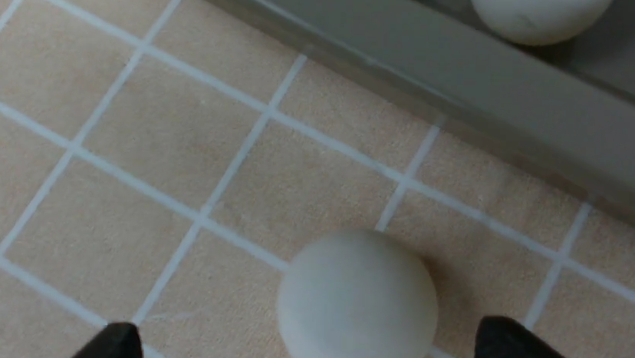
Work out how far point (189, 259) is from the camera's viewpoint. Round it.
The distance between the lens and point (189, 259) is 0.20 m.

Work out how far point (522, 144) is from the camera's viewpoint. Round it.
The distance between the lens and point (522, 144) is 0.12 m.

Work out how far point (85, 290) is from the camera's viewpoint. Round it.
The distance between the lens and point (85, 290) is 0.20 m.

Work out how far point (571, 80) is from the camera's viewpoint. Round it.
The distance between the lens and point (571, 80) is 0.12 m.

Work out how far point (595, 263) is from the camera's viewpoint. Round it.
The distance between the lens and point (595, 263) is 0.20 m.

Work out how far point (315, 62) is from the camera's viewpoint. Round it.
The distance between the lens and point (315, 62) is 0.22 m.

